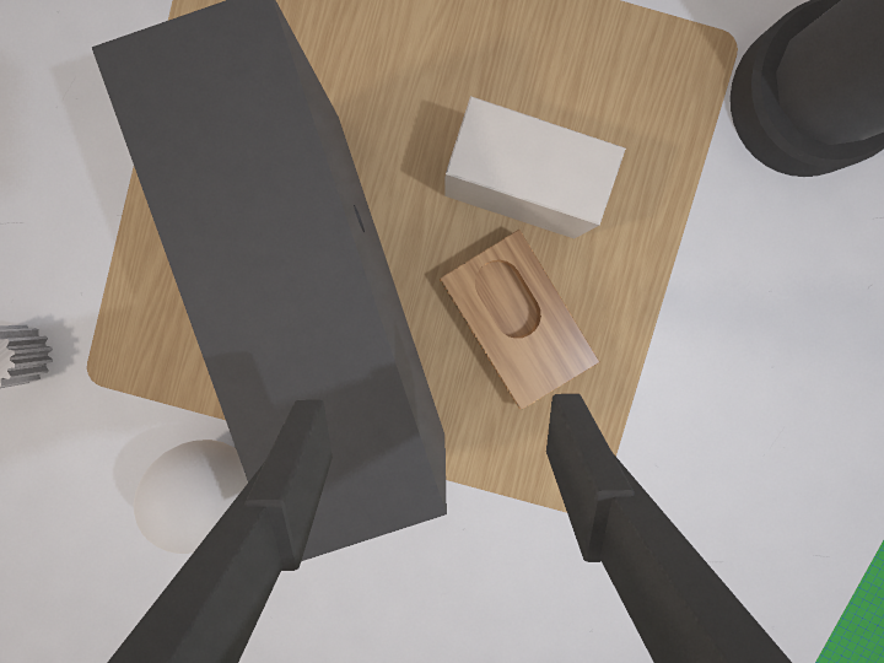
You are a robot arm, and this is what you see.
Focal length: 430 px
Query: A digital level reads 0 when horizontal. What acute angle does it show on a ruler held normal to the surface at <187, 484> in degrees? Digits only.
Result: 54
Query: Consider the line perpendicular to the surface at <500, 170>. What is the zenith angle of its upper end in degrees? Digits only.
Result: 0
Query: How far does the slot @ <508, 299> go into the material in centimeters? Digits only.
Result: 1
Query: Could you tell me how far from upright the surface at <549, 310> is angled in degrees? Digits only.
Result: 90
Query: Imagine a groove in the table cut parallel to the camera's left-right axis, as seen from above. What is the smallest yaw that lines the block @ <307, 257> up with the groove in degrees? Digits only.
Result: 72
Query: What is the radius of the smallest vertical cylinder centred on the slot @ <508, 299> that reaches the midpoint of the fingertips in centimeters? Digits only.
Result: 5
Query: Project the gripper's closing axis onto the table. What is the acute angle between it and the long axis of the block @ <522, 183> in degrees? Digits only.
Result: 19
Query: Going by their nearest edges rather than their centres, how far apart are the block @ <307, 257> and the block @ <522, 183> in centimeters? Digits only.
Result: 4
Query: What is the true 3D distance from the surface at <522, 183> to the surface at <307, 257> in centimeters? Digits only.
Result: 11
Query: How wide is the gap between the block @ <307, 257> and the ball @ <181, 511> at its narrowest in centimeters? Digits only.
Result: 4
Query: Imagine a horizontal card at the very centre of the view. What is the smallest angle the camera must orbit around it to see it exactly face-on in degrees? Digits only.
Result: 3
